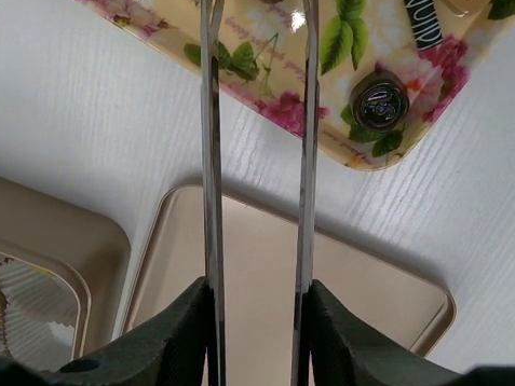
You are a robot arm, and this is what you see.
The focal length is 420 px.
If the end effector travels 170 millimetres straight along where it's pointed, does it stop short of the flowered tray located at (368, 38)?
no
Must the end effector translate rightward to align with the flowered tray?
yes
